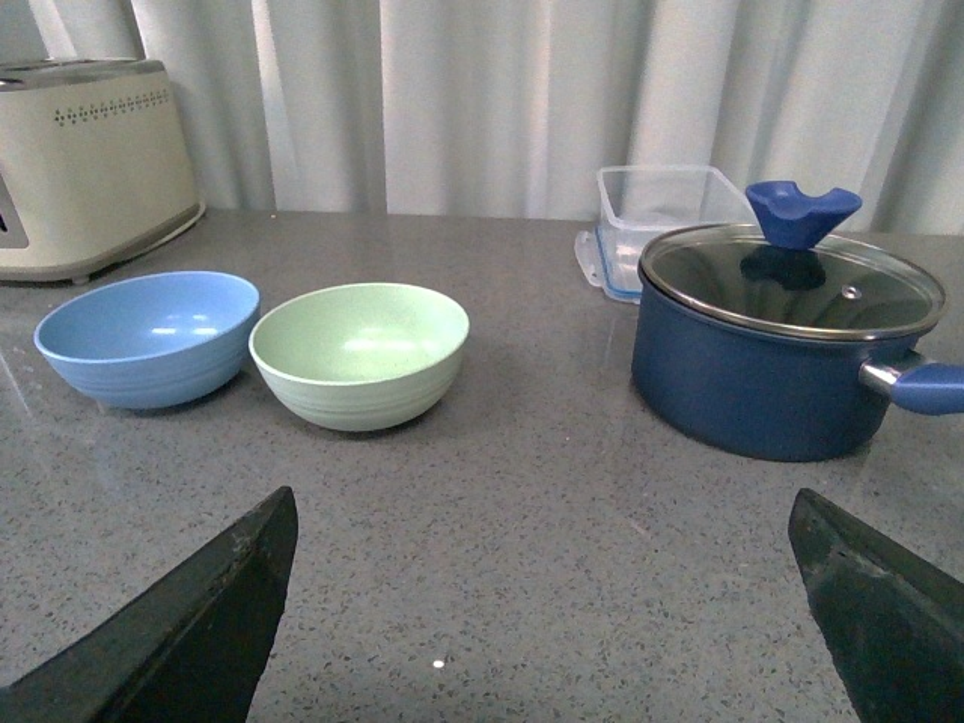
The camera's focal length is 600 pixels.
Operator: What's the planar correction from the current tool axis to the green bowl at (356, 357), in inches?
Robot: Left by 3.9 inches / down by 5.5 inches
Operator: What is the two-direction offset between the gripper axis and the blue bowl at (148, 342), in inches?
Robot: Left by 10.1 inches / down by 5.3 inches
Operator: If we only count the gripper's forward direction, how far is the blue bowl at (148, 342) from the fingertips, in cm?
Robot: 31.5 centimeters
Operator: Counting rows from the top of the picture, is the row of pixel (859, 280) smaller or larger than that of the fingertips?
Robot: Smaller
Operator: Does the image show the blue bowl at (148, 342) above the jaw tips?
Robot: Yes
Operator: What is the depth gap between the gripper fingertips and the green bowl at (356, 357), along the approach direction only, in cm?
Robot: 30.1 centimeters
